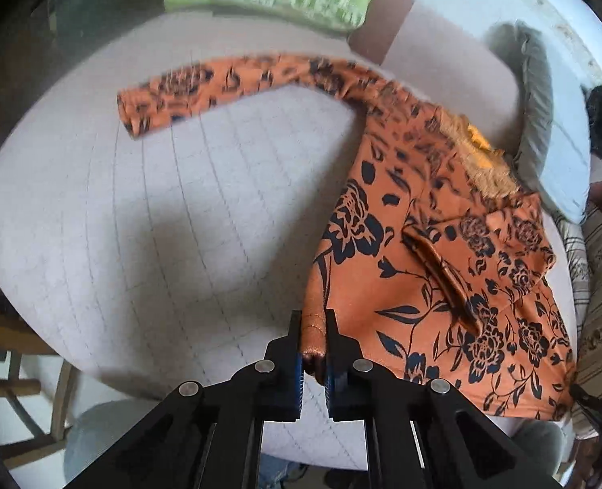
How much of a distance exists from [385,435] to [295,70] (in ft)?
1.305

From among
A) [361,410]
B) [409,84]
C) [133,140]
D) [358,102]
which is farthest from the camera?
[409,84]

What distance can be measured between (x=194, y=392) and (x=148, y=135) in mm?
264

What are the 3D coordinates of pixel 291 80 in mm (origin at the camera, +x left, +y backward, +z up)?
(15, -304, 238)

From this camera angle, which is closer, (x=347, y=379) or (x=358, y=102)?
(x=347, y=379)

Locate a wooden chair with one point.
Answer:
(15,342)

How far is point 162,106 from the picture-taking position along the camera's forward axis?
227 mm

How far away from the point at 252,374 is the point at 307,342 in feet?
0.100

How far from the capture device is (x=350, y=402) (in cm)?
6.2

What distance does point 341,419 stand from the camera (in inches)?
2.42

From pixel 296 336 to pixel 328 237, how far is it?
90 millimetres

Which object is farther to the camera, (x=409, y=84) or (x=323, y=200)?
(x=409, y=84)

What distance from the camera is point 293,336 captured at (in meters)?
0.095

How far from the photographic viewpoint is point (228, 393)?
6.2 cm

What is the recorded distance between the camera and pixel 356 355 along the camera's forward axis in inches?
3.19

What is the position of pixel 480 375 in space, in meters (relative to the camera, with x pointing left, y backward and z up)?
(-0.179, -0.174, -0.131)

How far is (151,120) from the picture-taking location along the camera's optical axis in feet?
0.721

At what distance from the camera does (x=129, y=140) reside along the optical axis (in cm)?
20.9

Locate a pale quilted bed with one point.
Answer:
(166,220)
